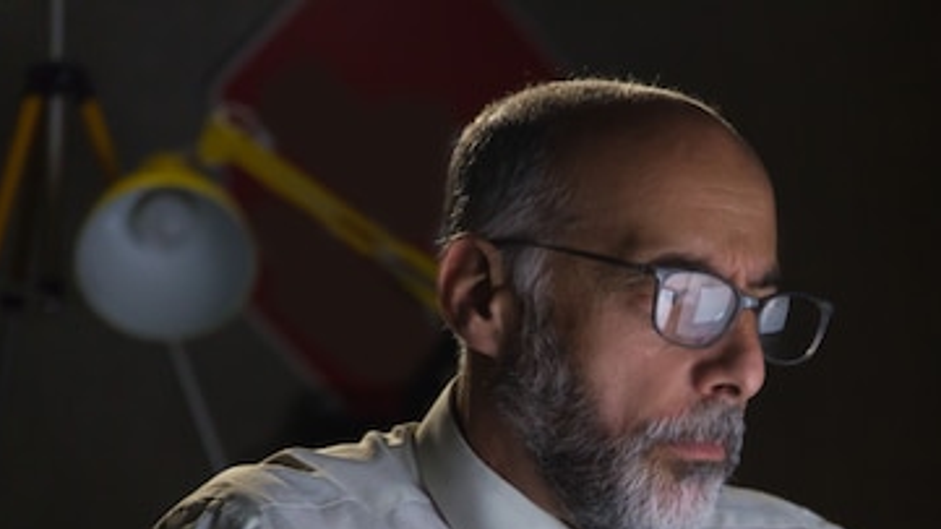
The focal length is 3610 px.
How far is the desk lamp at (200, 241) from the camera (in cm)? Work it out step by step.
Opposite edges: (81, 293), (428, 254)
True size: about 30.1 cm
Size in pixels = sqrt((428 - 81)^2 + (293 - 254)^2) = 349 px
Depth = focal length * true size / size in pixels = 3610 * 30.1 / 349 = 311.3 cm
